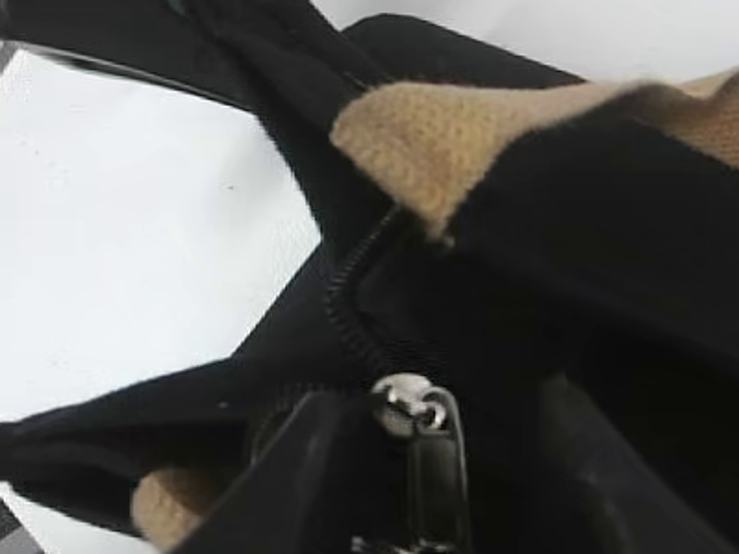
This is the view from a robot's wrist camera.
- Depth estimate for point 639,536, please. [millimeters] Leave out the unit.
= 81
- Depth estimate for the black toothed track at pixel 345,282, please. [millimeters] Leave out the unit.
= 130
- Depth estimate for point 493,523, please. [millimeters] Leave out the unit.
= 123
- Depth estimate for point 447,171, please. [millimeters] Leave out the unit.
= 122
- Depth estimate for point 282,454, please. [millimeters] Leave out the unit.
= 99
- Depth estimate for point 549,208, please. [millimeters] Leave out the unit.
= 128
